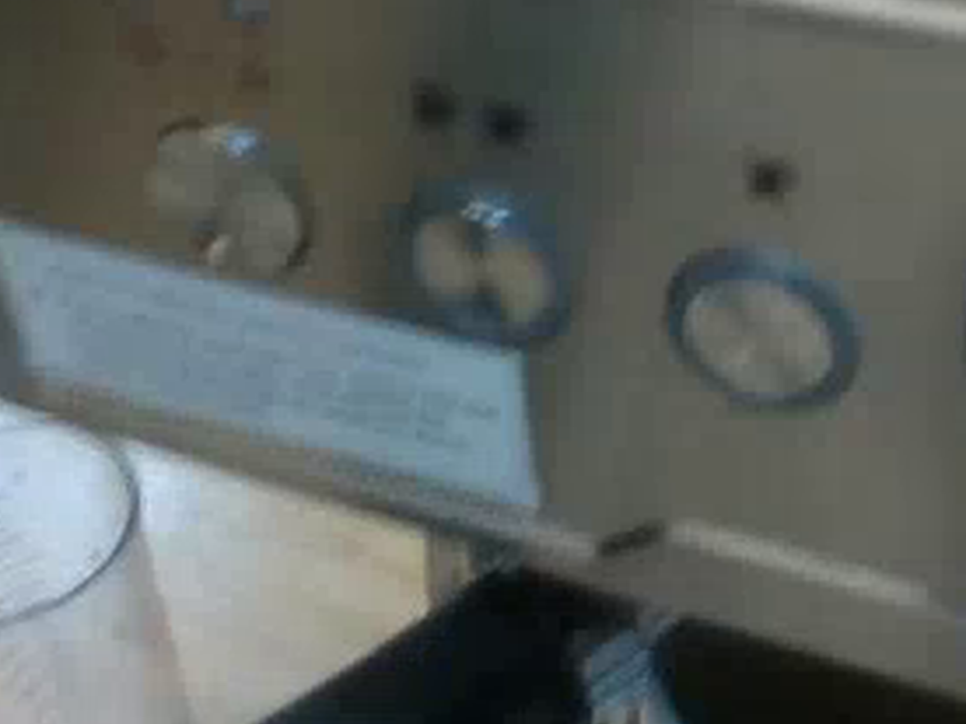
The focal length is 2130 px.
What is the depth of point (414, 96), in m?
0.205
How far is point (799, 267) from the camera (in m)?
0.200
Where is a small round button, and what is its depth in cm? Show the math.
Pixel: (757, 323)
Opposite edges: (670, 327), (848, 327)
Size in pixels = 848 − 670 = 178 px
True size ≈ 1.8 cm
Distance = focal length × true size / size in pixels = 2130 × 1.8 / 178 = 21.5 cm
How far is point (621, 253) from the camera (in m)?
0.208
